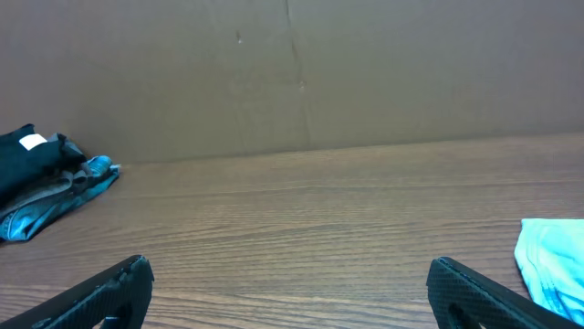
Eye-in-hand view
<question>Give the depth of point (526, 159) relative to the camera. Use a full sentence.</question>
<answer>The camera's distance to point (526, 159) comes out to 48.0 cm.</answer>
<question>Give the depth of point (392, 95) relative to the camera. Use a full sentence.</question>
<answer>The camera's distance to point (392, 95) comes out to 56.9 cm.</answer>
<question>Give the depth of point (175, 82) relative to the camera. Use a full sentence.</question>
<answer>The camera's distance to point (175, 82) comes out to 62.0 cm.</answer>
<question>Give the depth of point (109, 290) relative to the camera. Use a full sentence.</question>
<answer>The camera's distance to point (109, 290) comes out to 7.3 cm.</answer>
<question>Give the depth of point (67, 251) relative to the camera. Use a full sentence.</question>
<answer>The camera's distance to point (67, 251) comes out to 44.4 cm.</answer>
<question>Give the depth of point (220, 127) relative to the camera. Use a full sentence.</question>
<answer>The camera's distance to point (220, 127) comes out to 65.6 cm.</answer>
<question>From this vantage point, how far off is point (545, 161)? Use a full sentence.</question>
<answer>The camera is separated from point (545, 161) by 46.6 cm.</answer>
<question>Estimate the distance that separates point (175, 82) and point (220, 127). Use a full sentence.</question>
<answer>Point (175, 82) and point (220, 127) sit about 13.0 cm from each other.</answer>
